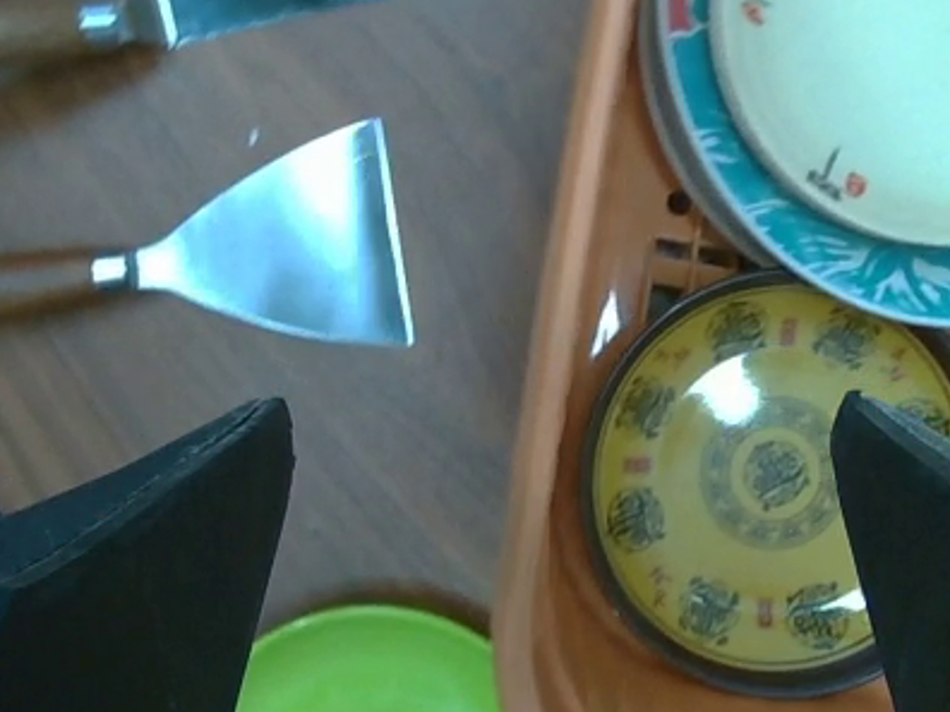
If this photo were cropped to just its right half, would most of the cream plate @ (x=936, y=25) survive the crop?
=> yes
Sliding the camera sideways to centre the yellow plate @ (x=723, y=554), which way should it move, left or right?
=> right
